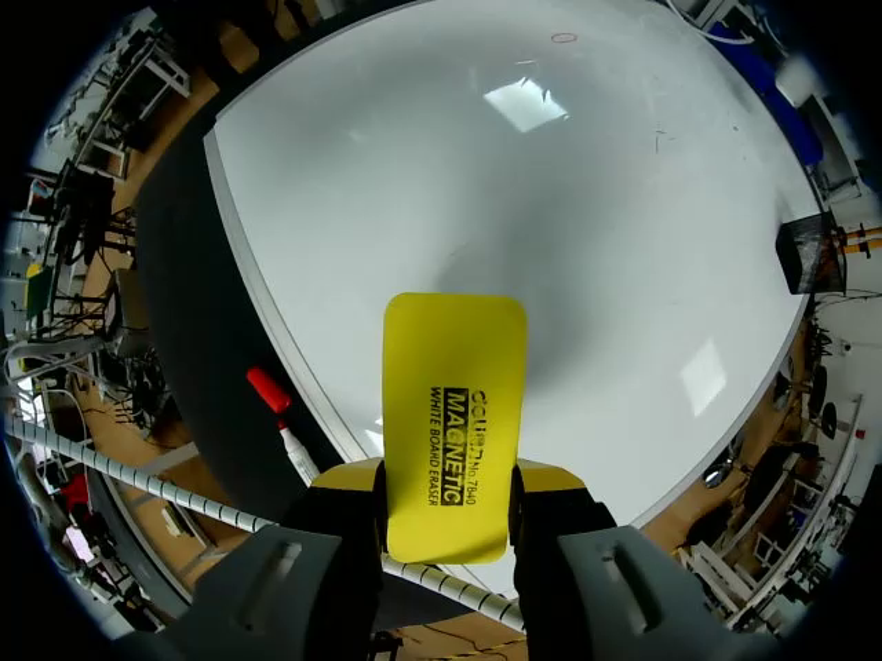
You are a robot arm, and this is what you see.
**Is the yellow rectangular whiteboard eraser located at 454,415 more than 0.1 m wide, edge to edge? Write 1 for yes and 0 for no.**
0

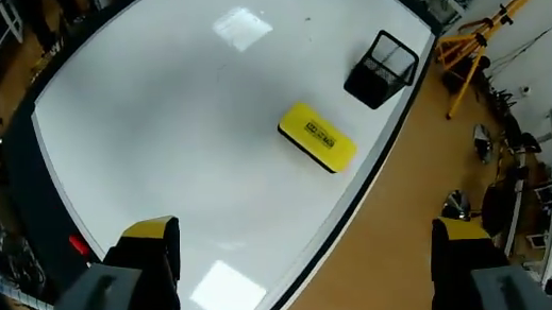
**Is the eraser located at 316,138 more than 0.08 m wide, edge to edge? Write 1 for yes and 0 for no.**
0

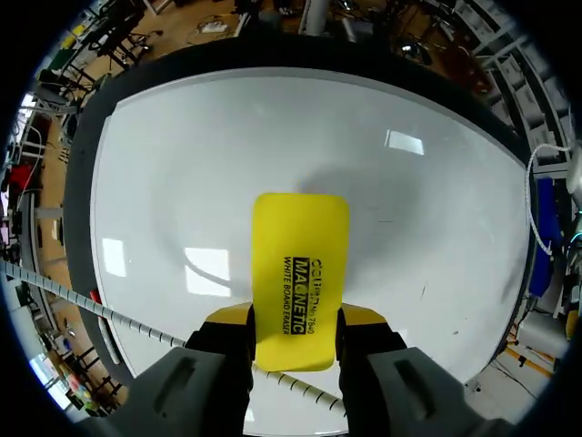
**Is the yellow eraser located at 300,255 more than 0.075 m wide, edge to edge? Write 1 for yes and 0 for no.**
0

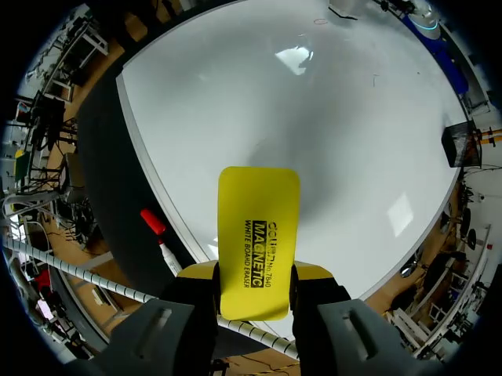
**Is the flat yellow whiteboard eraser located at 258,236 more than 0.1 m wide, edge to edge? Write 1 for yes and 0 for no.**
0

